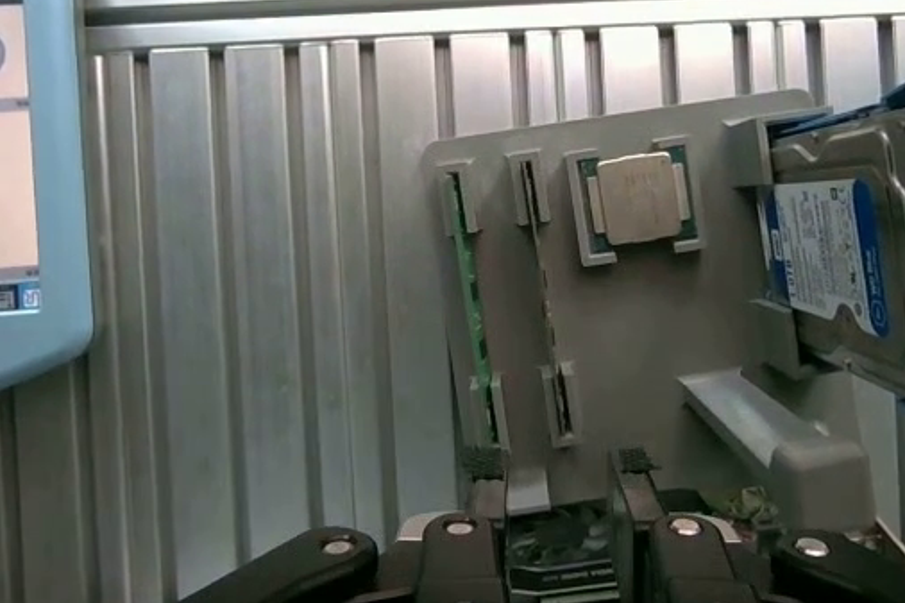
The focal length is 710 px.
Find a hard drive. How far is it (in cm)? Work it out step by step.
Location: (880, 256)
Edges: (872, 111), (897, 392)
Size in pixels = sqrt((897 - 872)^2 + (392 - 111)^2) = 282 px
Actual size ≈ 10.2 cm
Distance = focal length * actual size / size in pixels = 710 * 10.2 / 282 = 25.7 cm
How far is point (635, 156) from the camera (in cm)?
35.5
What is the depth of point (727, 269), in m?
0.370
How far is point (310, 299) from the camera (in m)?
0.367
